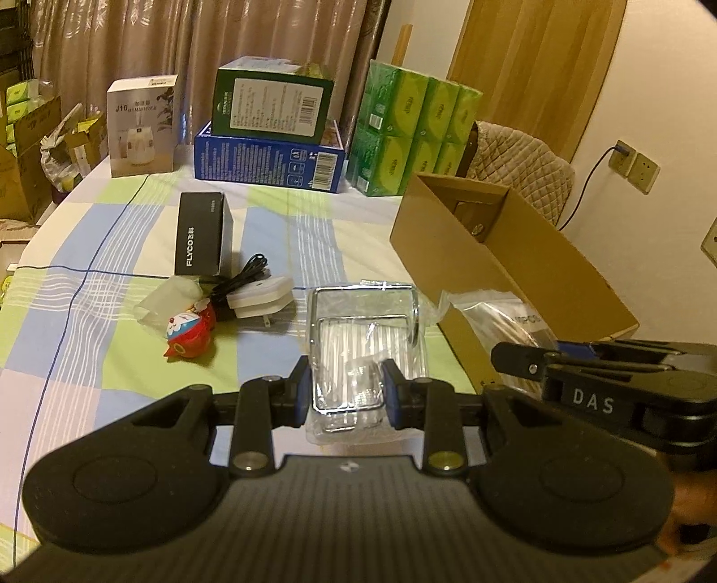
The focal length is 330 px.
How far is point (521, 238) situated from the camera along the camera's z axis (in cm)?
52.3

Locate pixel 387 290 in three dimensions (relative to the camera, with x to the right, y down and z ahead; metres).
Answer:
(0.020, 0.003, 0.180)

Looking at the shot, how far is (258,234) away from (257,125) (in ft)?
0.677

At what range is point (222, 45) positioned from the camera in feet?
3.750

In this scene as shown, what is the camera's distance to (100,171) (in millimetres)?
525

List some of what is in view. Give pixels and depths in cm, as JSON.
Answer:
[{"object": "white humidifier box", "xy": [141, 126], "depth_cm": 47.8}, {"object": "black FLYCO box", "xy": [200, 233], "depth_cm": 28.2}]

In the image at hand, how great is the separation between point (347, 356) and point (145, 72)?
5.576 feet

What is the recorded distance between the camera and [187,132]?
133.2cm

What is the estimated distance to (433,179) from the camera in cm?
47.7

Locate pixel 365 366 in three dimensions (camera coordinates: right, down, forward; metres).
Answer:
(0.008, 0.041, 0.164)

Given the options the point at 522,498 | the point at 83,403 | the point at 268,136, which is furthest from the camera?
the point at 268,136

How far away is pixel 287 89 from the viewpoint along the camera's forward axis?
1.590 ft

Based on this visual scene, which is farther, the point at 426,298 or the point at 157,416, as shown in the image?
the point at 426,298

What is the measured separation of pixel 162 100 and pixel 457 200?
0.550 m

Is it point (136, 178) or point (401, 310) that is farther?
point (136, 178)

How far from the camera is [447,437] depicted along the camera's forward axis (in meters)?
0.069

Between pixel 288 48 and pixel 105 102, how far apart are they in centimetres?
94.9

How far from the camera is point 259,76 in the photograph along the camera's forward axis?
1.515ft
